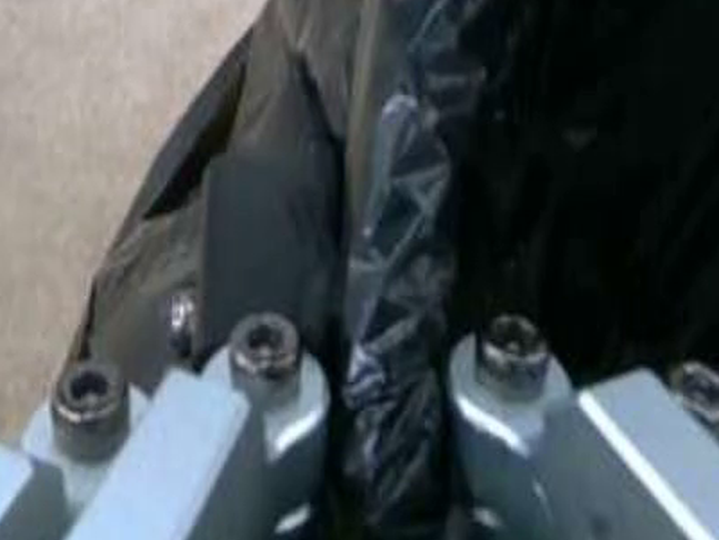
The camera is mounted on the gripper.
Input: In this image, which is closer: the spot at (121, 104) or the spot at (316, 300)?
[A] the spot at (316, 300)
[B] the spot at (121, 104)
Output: A
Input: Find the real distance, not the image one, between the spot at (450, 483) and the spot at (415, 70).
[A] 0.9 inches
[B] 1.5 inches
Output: B
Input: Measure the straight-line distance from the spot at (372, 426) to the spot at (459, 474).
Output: 0.4 inches
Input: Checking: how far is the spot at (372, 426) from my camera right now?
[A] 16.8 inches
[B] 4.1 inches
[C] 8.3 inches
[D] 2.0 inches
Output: B
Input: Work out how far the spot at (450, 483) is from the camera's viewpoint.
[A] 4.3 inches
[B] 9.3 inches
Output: A
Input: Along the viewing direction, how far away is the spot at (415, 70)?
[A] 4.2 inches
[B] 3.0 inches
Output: A
